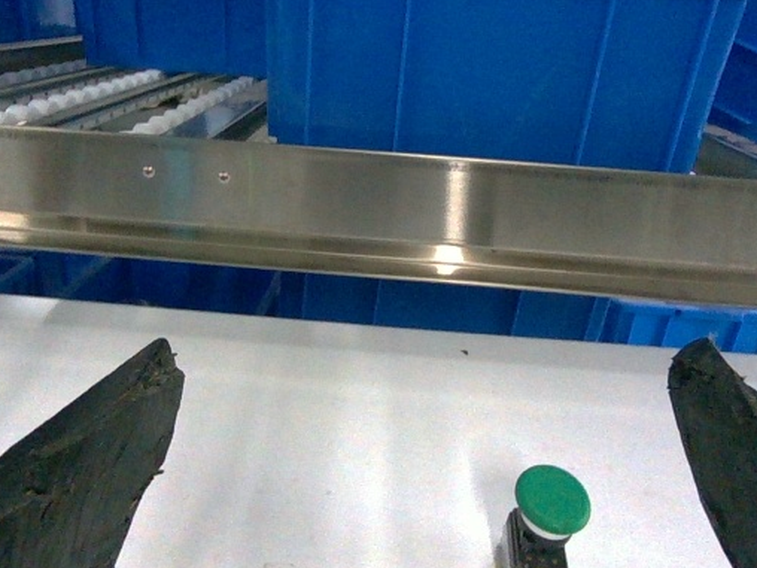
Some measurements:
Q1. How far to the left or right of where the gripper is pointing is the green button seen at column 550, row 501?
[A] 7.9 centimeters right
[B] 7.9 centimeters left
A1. A

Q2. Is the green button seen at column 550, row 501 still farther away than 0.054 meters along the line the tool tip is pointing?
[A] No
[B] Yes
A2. B

